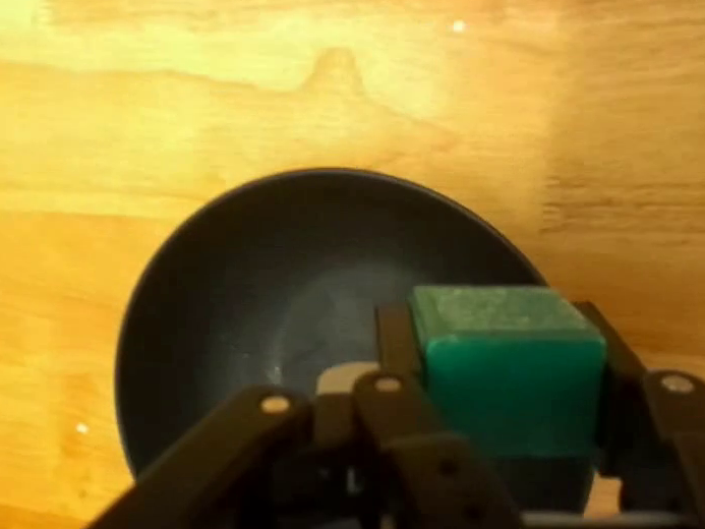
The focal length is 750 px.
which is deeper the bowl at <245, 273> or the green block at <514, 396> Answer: the bowl
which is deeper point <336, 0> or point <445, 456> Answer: point <336, 0>
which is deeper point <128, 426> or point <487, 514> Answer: point <128, 426>
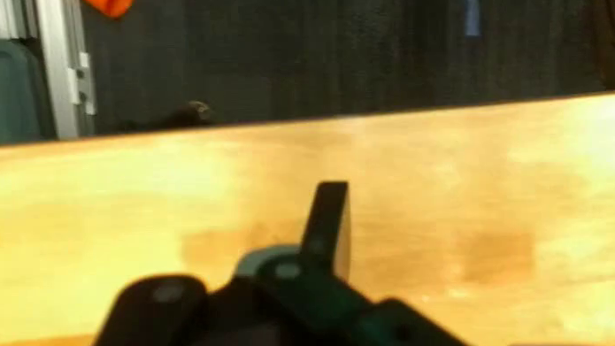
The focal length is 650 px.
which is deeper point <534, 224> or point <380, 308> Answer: point <534, 224>
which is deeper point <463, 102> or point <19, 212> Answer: point <463, 102>
